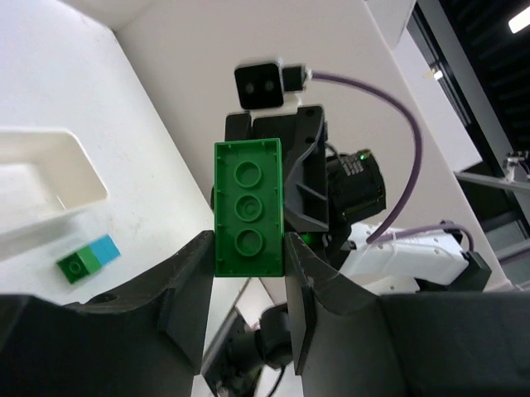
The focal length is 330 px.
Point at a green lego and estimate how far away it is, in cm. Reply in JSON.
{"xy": [247, 198], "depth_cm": 14.6}
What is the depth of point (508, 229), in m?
3.924
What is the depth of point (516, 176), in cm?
152.2
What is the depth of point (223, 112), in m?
0.812
